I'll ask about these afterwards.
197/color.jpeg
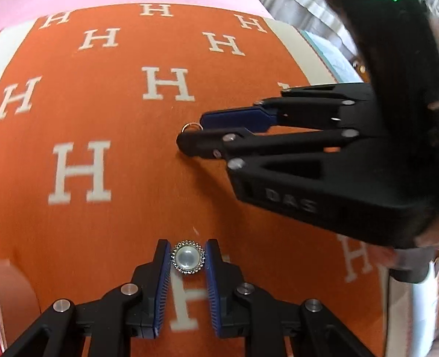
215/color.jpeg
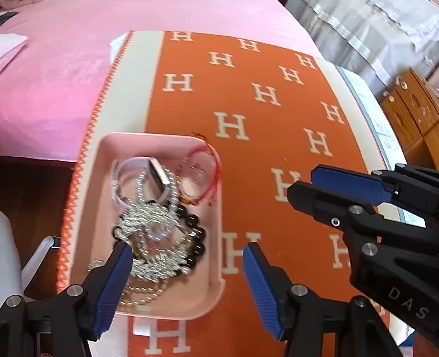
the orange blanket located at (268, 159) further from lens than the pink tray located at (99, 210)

Yep.

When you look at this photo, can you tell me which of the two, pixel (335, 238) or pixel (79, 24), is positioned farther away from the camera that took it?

Pixel (79, 24).

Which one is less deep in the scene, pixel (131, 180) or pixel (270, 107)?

Pixel (131, 180).

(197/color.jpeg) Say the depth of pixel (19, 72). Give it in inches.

5.9 inches.

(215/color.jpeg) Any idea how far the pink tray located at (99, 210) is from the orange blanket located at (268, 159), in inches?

8.9 inches.

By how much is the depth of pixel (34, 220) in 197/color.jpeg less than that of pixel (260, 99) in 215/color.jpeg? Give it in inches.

10.0 inches.

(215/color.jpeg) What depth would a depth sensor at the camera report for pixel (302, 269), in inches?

9.7 inches.

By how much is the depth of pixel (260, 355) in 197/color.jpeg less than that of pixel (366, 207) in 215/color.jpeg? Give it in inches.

1.8 inches.

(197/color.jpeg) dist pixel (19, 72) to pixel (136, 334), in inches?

10.6 inches.

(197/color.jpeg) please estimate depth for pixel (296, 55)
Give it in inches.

11.7 inches.

